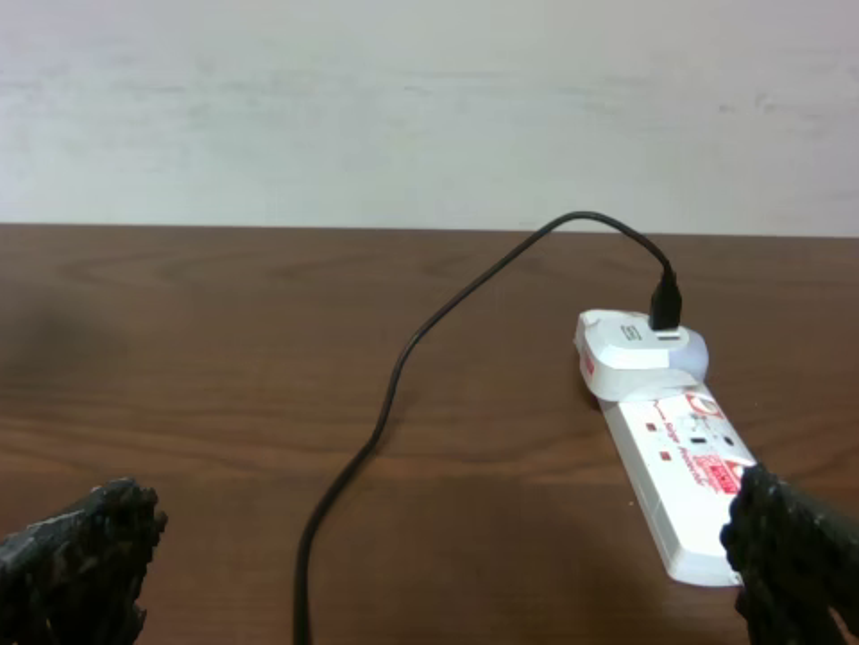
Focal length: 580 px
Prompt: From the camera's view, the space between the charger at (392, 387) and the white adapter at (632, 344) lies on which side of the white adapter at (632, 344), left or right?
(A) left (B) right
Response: A

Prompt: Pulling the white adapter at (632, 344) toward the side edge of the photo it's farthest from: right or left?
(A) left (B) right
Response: A

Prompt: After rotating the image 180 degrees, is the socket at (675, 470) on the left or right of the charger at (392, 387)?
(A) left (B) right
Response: A

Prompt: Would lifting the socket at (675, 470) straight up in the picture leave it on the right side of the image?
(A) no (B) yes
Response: B

